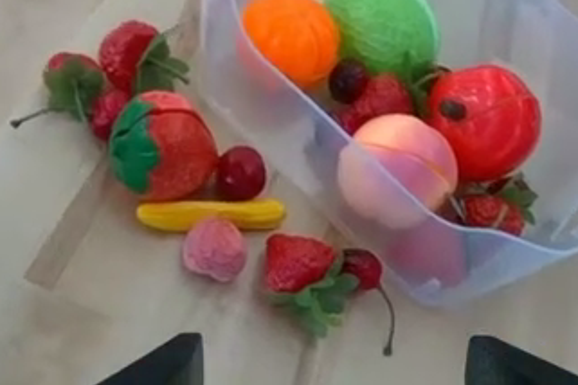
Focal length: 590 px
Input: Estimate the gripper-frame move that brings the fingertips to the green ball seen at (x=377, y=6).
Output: right by 3.7 cm, up by 7.5 cm and forward by 23.1 cm
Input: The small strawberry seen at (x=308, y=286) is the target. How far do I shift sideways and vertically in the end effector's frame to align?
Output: left by 0.1 cm and down by 3.7 cm
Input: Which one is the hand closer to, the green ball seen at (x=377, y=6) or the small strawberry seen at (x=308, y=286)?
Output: the small strawberry
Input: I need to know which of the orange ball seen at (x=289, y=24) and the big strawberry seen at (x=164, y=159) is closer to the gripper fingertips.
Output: the big strawberry
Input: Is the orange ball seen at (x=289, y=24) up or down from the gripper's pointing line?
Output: up
